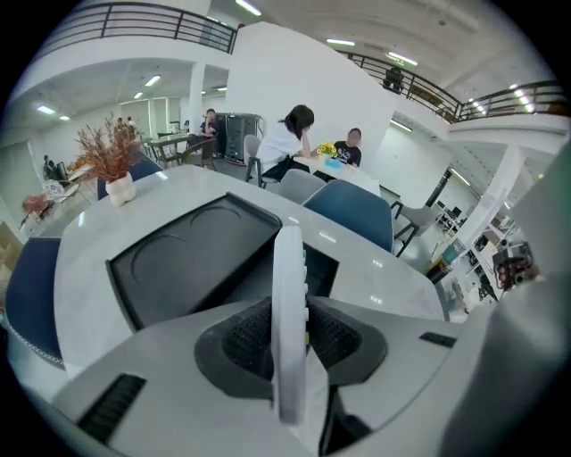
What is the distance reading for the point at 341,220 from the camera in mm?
526

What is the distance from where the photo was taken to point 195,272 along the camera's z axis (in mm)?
138

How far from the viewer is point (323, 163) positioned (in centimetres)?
107.0

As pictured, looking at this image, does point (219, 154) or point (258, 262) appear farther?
point (219, 154)

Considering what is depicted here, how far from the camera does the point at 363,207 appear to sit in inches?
20.06

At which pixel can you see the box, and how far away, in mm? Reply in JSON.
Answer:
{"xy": [192, 260], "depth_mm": 147}

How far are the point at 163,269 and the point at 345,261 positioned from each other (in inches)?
13.19

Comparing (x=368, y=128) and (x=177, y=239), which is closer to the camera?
(x=177, y=239)

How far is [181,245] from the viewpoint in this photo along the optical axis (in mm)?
158

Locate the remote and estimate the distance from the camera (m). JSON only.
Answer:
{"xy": [290, 295], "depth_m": 0.088}

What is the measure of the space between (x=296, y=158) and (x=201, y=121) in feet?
10.078

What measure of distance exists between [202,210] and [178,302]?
0.160 meters

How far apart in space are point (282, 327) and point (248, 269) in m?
0.124

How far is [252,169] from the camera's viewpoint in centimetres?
129.3

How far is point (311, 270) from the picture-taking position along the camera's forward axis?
0.775 ft

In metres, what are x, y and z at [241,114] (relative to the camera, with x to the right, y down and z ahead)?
(-0.887, -2.220, 2.046)

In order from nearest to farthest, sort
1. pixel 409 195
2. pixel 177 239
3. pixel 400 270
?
pixel 177 239 → pixel 400 270 → pixel 409 195

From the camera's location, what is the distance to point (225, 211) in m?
0.228

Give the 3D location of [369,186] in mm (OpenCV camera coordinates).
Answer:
(662, -356, 962)
